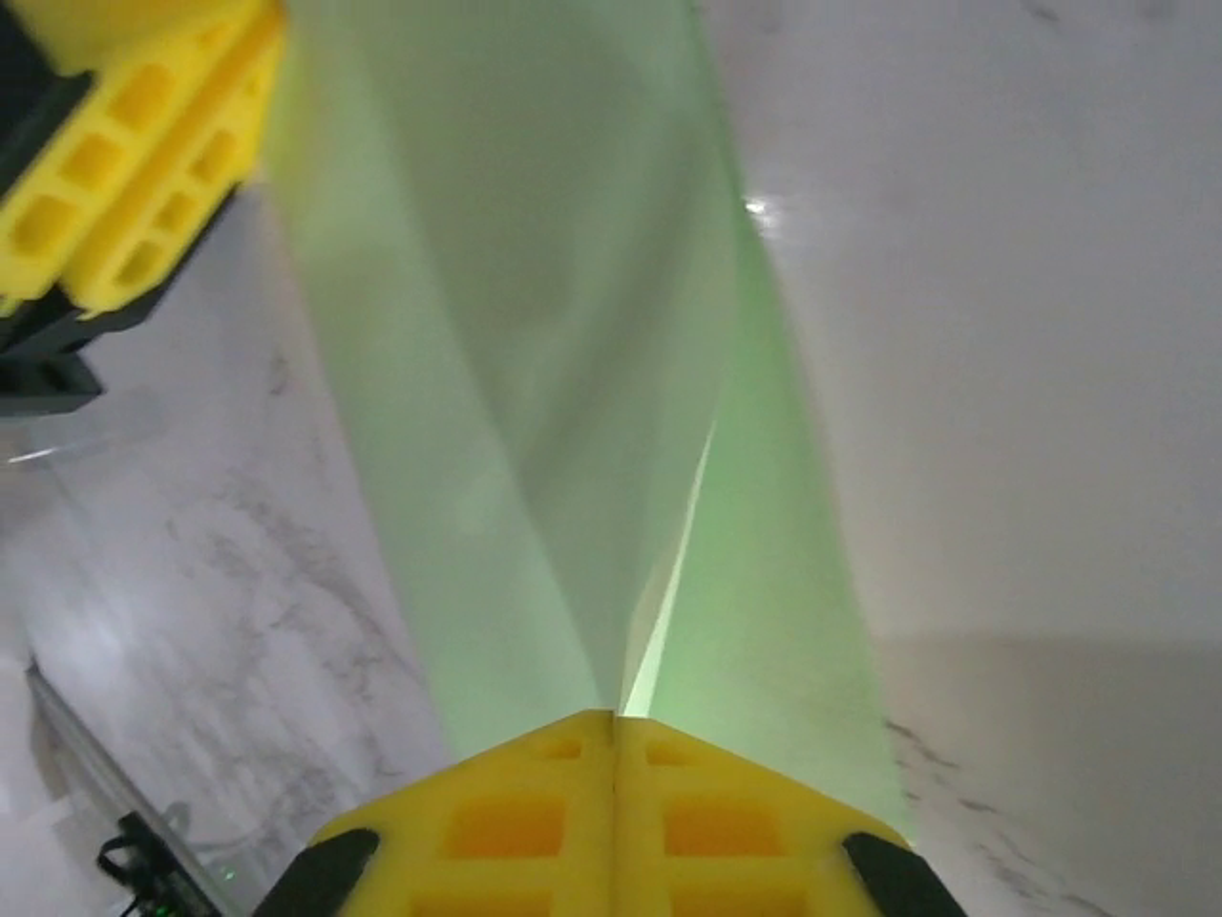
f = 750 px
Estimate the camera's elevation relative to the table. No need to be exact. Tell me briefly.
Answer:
The camera is at 0.08m.
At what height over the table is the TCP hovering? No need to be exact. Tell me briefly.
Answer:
The drop is 0.02m.
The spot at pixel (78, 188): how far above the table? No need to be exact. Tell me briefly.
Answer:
It's 0.04m up.
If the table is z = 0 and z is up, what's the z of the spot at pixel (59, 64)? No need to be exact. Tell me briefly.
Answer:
Its height is 0.04m.
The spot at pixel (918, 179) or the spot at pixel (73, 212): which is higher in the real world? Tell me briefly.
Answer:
It's the spot at pixel (73, 212).
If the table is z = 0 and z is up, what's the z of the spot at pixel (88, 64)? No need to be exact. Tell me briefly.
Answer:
It's 0.04m up.
